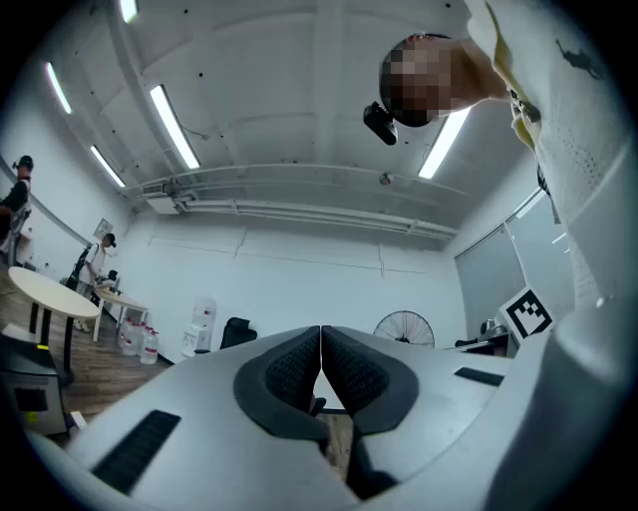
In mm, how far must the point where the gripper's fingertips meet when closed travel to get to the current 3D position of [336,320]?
2375

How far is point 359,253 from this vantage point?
112.59 inches

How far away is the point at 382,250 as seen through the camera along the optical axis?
2.917m

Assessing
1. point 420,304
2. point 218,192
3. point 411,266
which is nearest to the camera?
point 420,304

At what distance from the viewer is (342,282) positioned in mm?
2549

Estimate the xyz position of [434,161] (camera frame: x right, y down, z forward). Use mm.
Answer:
(1525, -1206, 1555)

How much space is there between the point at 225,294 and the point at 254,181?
2211mm

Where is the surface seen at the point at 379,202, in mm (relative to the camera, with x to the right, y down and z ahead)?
(1286, -1068, 3056)

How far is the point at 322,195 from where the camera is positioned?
309.4 cm

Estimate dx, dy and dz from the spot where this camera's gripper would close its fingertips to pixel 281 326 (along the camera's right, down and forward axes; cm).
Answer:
(-59.1, 110.4, 203.9)

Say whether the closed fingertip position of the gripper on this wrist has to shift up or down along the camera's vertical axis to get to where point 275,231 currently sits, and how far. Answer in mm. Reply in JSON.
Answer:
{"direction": "up", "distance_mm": 477}

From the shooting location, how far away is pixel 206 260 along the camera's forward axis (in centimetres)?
262.5

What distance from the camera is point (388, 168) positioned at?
9.243 feet

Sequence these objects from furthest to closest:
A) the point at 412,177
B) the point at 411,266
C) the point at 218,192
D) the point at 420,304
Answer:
the point at 218,192 → the point at 411,266 → the point at 420,304 → the point at 412,177

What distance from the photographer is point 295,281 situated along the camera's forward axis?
2.517 meters

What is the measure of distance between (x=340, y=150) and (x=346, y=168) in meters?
0.952

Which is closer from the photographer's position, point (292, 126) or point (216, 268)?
point (292, 126)

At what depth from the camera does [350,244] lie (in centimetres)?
295.3

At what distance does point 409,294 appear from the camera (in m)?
2.464

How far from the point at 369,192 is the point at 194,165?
316.4 centimetres

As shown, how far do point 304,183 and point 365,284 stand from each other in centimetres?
217.8

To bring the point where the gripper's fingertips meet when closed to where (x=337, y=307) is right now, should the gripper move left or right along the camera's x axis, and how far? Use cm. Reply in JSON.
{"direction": "right", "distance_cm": 27.8}

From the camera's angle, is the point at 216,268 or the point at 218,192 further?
the point at 218,192

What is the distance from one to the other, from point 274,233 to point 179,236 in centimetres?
245.4

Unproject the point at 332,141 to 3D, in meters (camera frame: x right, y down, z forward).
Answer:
(0.242, -2.080, 2.480)

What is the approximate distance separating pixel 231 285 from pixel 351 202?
2.866 meters

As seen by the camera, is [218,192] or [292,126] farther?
[218,192]
